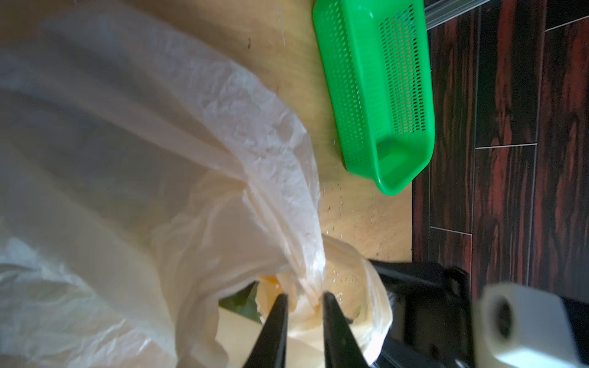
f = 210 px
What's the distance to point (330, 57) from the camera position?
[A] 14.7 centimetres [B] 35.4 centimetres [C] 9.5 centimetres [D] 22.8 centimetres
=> B
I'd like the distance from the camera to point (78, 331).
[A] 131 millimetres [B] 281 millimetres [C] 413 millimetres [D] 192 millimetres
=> D
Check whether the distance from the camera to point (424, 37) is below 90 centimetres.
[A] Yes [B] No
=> A
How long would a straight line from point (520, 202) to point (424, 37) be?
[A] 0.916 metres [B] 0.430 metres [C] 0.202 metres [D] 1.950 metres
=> B
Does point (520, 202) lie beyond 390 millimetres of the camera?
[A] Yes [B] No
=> A
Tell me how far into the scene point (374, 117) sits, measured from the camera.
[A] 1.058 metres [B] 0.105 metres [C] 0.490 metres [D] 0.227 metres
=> C
